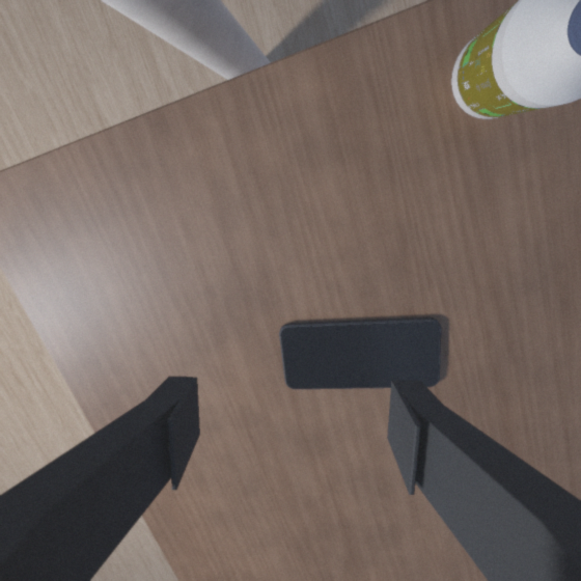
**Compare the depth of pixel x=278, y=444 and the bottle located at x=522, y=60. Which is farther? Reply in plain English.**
It's pixel x=278, y=444.

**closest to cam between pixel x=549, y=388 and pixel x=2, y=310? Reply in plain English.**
Pixel x=549, y=388 is closer.

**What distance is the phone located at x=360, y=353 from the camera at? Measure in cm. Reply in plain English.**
Maybe 39.0 centimetres.

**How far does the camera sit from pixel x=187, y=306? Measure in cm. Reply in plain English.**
Approximately 40.5 centimetres.

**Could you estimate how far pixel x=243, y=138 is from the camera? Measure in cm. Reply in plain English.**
Looks like 34.0 centimetres.

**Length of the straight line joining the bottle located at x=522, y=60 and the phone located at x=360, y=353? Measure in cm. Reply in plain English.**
Best guess: 26.9 centimetres.

